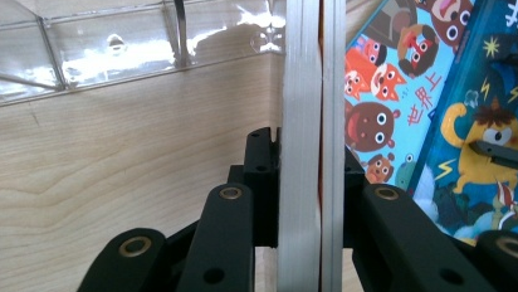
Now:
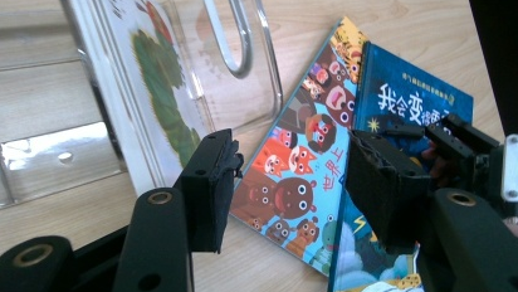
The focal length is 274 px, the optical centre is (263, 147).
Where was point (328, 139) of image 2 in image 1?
[425, 59]
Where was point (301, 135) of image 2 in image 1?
[391, 50]
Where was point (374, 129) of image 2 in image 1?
[490, 52]
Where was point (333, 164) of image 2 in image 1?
[425, 93]
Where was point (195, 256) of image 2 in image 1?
hidden
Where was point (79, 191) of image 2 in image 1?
[130, 88]
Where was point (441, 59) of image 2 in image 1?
out of view
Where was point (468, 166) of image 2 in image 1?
out of view
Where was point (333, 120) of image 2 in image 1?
[437, 35]
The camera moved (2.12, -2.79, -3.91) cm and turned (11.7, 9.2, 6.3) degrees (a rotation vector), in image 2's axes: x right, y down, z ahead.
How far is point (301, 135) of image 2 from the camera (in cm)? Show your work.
Same point in image 1: (391, 50)
Lens distortion: small
With the camera's turn undone = (391, 50) rotated by (-11.7, -9.2, -6.3) degrees = (329, 103)
Parallax in y = 103 - 135 = -32 px
Pixels from centre = 103 - 147 = -44 px
Depth = (focal length * move down - pixels from centre * move ahead) / parallax = (274 * (-2.79) - (-44) * (-3.91)) / (-32) = (-764.46 - 172.04) / (-32) = -936.5 / (-32) = 29.3 cm
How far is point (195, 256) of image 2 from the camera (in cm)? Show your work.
Same point in image 1: hidden, so can't triangulate
Depth by eye: about 25.1 cm
